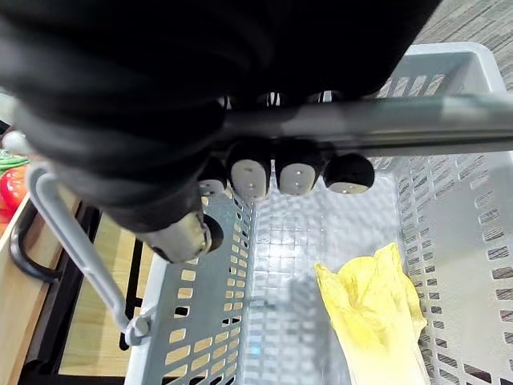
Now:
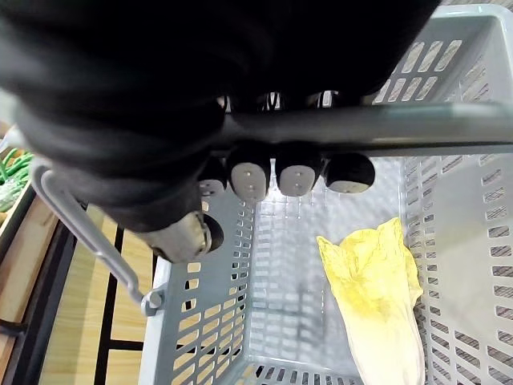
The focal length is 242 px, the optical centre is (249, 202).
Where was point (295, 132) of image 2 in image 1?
moved
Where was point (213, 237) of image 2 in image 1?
on the gripper
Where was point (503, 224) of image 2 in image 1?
out of view
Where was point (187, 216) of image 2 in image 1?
on the gripper
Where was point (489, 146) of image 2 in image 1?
on the gripper
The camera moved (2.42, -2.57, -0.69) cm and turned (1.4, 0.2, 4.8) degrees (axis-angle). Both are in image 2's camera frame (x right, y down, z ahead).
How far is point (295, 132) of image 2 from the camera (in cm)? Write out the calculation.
In image 1: it moved, so can't triangulate
Depth by eye ~ 8.4 cm
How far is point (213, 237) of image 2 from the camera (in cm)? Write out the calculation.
In image 1: it moves with the camera, so can't triangulate
Depth by eye ~ 11.9 cm
